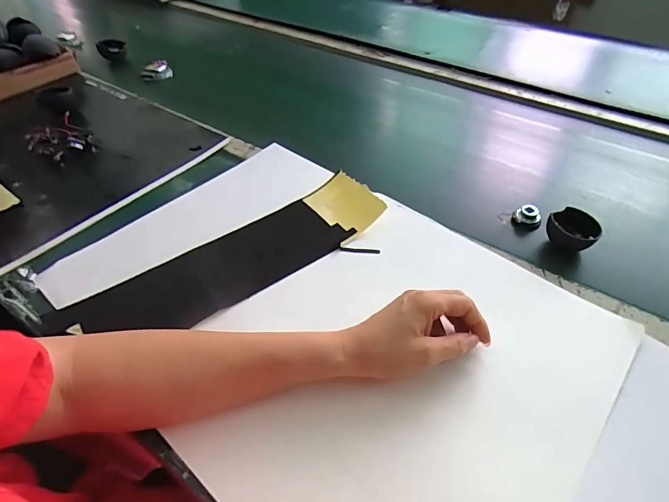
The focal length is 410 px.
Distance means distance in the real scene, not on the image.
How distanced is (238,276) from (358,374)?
19.1 cm

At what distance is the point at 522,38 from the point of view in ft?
3.435

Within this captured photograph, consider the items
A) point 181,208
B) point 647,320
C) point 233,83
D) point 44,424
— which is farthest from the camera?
point 233,83

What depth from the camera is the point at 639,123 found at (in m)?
0.712

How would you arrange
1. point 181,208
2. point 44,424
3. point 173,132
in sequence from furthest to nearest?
point 173,132 → point 181,208 → point 44,424

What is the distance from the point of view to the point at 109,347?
352mm

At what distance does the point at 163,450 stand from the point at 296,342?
0.139 meters

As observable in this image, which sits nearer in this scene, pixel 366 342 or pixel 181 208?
pixel 366 342

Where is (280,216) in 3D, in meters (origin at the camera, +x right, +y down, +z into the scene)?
(-0.072, -0.047, 0.560)

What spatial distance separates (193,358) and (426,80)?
75.5 cm

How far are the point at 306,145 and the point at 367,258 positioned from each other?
16.48 inches

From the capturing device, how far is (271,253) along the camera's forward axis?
496 millimetres

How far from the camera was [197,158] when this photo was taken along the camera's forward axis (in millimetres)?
674

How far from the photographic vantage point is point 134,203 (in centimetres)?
60.5

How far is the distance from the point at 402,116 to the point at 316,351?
22.14 inches

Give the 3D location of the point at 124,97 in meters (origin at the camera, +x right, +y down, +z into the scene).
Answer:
(-0.420, -0.308, 0.849)

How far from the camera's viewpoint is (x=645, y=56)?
92.8 centimetres

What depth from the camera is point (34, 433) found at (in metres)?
0.326

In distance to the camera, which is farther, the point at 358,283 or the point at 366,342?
the point at 358,283

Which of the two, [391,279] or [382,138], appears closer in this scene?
[391,279]

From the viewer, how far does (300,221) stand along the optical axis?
1.795ft

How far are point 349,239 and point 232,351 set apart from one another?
208mm

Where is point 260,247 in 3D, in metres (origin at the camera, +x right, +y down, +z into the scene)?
(-0.091, -0.005, 0.513)
